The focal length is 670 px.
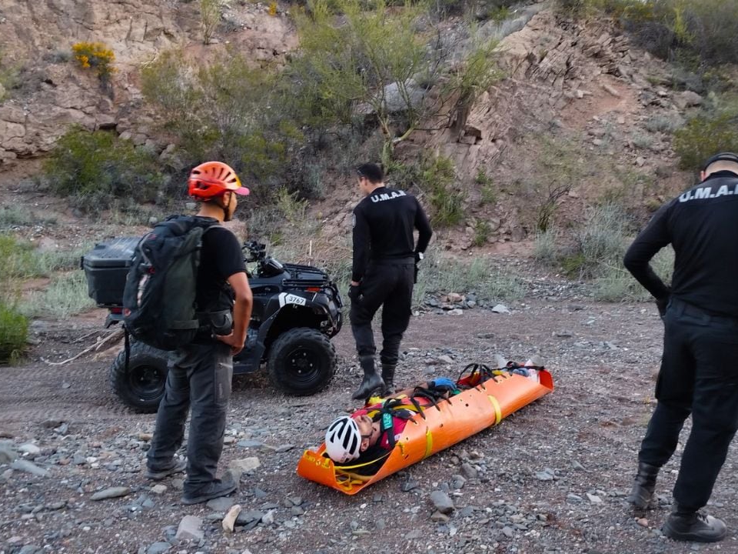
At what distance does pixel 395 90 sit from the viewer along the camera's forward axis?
14.1 meters

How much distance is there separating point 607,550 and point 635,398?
225 centimetres

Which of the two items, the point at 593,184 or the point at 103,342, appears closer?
the point at 103,342

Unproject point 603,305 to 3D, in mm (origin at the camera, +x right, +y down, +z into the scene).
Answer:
(3313, 397, 9399)

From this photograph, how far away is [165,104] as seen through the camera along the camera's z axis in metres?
14.4

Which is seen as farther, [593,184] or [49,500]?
[593,184]

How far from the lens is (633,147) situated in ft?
48.5

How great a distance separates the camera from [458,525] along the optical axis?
328 cm

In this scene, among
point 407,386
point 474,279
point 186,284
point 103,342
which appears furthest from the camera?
point 474,279

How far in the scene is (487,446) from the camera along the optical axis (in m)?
4.19

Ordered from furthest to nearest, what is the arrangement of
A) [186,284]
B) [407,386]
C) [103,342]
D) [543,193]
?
[543,193]
[103,342]
[407,386]
[186,284]

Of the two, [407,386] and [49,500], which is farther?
[407,386]

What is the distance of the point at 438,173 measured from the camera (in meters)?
13.5

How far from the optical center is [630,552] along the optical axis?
9.86 feet

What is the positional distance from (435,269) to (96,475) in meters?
7.33

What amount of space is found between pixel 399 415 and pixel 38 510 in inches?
76.9

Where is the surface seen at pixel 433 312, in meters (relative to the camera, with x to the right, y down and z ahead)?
(0.87, 0.47, 9.03)

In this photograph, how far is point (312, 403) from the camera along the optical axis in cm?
531

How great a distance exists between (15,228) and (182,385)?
34.5ft

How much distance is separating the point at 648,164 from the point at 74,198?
12.0m

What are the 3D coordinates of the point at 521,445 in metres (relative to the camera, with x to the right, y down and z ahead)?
(0.96, 1.06, 4.20)

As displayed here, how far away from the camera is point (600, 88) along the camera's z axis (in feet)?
52.8

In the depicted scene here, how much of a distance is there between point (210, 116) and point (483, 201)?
6099 mm
